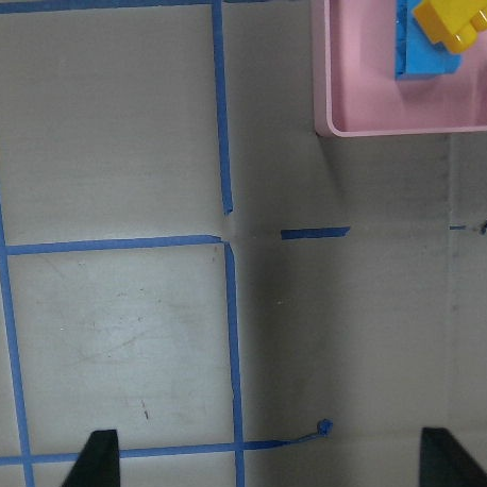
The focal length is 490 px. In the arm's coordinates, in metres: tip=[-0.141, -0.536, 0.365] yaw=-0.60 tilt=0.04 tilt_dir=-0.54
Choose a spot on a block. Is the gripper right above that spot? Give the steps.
Block: pixel (451, 21)
Going straight down, the gripper lands at: (235, 273)
Offset right in the image ≈ 0.190 m
Offset up in the image ≈ 0.229 m
Image right, in the arm's axes = (cos(yaw), sin(yaw)) = (cos(-0.60), sin(-0.60)) = (0.825, -0.565)
Image up, in the arm's axes = (-sin(yaw), cos(yaw)) = (0.565, 0.825)
Move = offset right × image right + offset up × image up = 0.190 × (0.825, -0.565) + 0.229 × (0.565, 0.825) = (0.286, 0.082) m
Target = tip + move = (-0.141, -0.536) + (0.286, 0.082) = (0.145, -0.454) m
Distance to move = √(0.286² + 0.082²) = 0.298 m
Lined up (within 0.02 m)? 0.298 ≥ 0.02, so no
